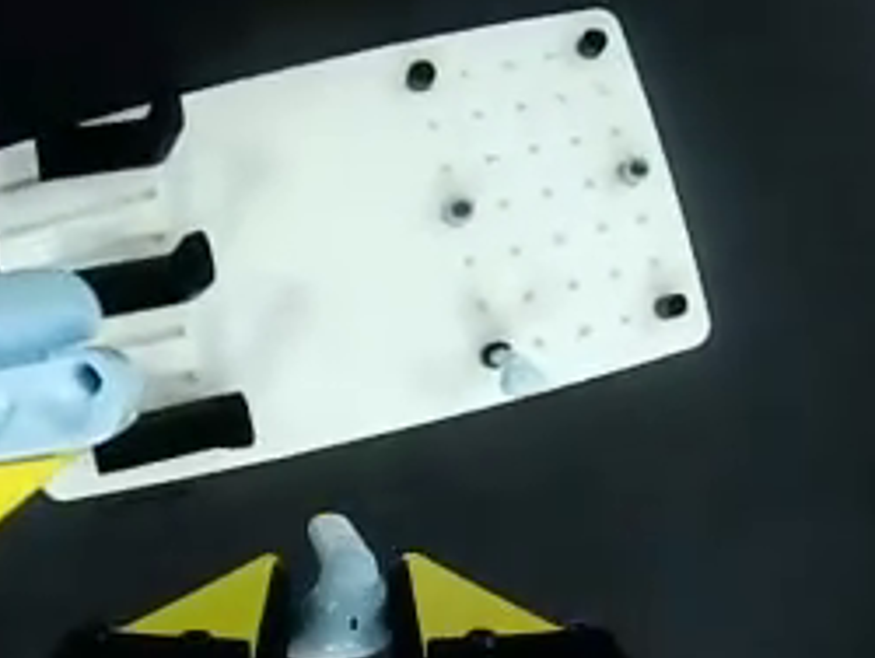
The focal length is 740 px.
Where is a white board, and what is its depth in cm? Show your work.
Pixel: (351, 313)
Edge pixels: (300, 67), (386, 431)
Apparent span = sqrt((386 - 300)^2 + (431 - 67)^2) = 374 px
Physical span: about 15.9 cm
Depth = focal length * physical span / apparent span = 740 * 15.9 / 374 = 31.5 cm
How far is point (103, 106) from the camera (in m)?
0.312
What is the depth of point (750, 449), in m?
0.304
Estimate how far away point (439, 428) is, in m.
0.302
